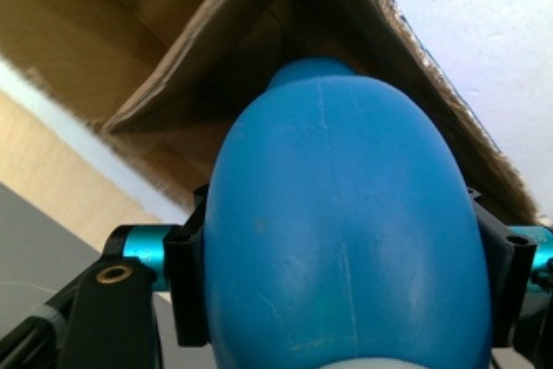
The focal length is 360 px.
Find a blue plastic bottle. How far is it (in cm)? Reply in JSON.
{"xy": [346, 268], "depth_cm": 6.8}
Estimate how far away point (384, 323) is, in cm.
6.5
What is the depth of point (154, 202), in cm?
32.2
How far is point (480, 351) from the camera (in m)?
0.07
